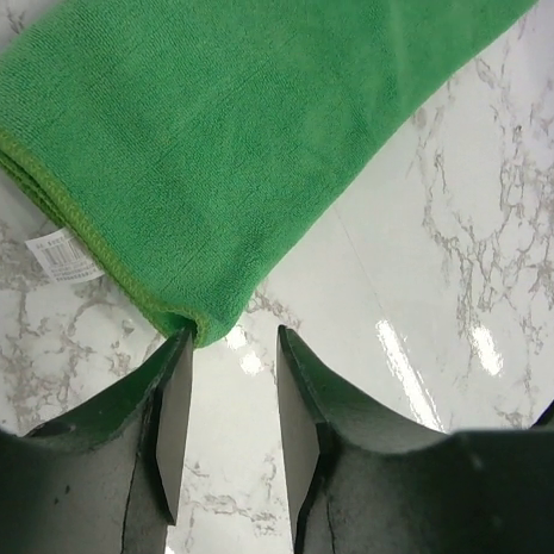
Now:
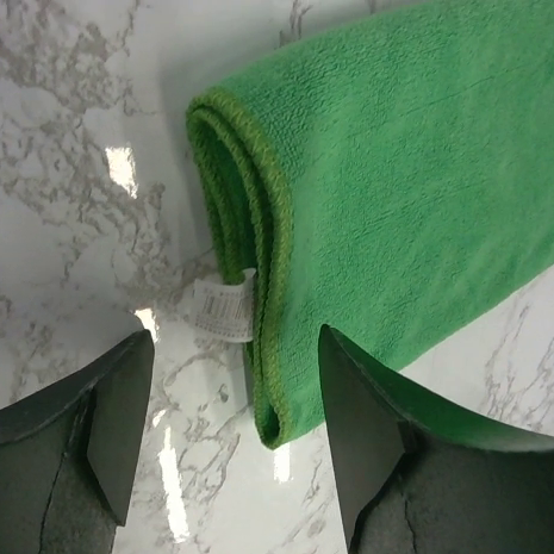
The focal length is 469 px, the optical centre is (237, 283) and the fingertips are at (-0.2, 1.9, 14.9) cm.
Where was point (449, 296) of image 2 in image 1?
[300, 172]
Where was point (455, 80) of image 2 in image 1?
[165, 3]
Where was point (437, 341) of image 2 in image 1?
[315, 215]
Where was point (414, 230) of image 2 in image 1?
[217, 133]
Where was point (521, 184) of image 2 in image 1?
[316, 50]
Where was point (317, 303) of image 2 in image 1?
[151, 225]
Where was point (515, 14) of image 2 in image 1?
out of view
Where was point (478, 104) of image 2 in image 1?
[210, 9]
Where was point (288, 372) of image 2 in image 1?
[155, 287]
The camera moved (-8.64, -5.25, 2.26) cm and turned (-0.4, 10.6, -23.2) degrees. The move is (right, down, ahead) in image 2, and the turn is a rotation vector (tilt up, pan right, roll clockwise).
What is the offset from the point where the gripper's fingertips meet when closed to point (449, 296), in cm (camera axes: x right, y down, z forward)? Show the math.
Match in image 1: (300, 172)
Lens distortion: small
With the camera's turn undone = (300, 172) rotated by (0.4, -10.6, 23.2) degrees = (254, 187)
Parallax in x = 254 - 449 = -195 px
Pixels from centre = 254 - 237 = 17 px
Depth = (focal length · move right - pixels from centre · move ahead) / parallax = (469 · (-8.64) - 17 · 2.26) / (-195) = (-4052.16 - 38.42) / (-195) = -4090.58 / (-195) = 21.0 cm
Right of the camera = (x - centre x) · depth / focal length = (449 - 237) · 21.0 / 469 = 9.5 cm
Down from the camera = (y - centre y) · depth / focal length = (296 - 283) · 21.0 / 469 = 0.6 cm
Offset = (right, down, depth) - fingertips = (9.5, 0.6, 21.0) - (-0.2, 1.9, 14.9) = (9.7, -1.3, 6.1) cm
Would closing now pinch that exact spot? no
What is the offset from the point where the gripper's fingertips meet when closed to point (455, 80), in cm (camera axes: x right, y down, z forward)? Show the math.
Match in image 1: (165, 3)
Lens distortion: small
With the camera's turn undone = (165, 3) rotated by (0.4, -10.6, 23.2) degrees = (198, -31)
Parallax in x = 198 - 455 = -257 px
Pixels from centre = 198 - 237 = -39 px
Depth = (focal length · move right - pixels from centre · move ahead) / parallax = (469 · (-8.64) - (-39) · 2.26) / (-257) = (-4052.16 - (-88.14)) / (-257) = -3964.02 / (-257) = 15.4 cm
Right of the camera ≈ 7.3 cm
Down from the camera ≈ -6.8 cm
Offset = (right, down, depth) - fingertips = (7.3, -6.8, 15.4) - (-0.2, 1.9, 14.9) = (7.5, -8.7, 0.5) cm
Would closing now pinch that exact spot? no
